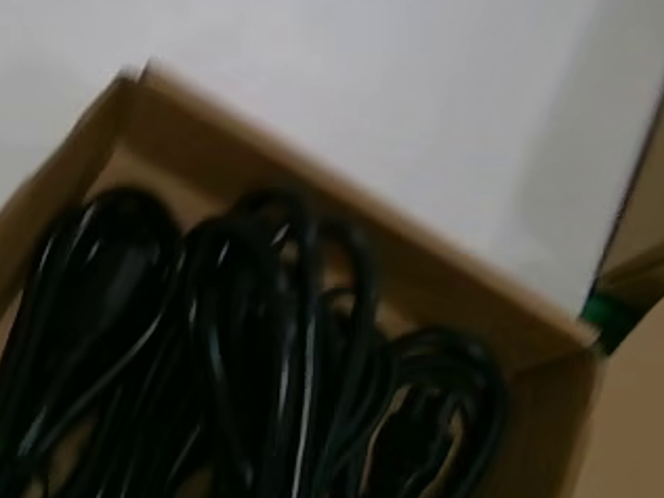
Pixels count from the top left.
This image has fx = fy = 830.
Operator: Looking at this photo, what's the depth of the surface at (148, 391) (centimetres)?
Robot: 25.0 cm.
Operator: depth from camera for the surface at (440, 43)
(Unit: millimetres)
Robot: 374 mm.
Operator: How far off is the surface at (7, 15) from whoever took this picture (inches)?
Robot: 11.9 in.
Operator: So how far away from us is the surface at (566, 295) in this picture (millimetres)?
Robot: 353 mm.
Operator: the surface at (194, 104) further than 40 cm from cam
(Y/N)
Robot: N.
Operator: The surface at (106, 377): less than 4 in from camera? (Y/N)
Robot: N.
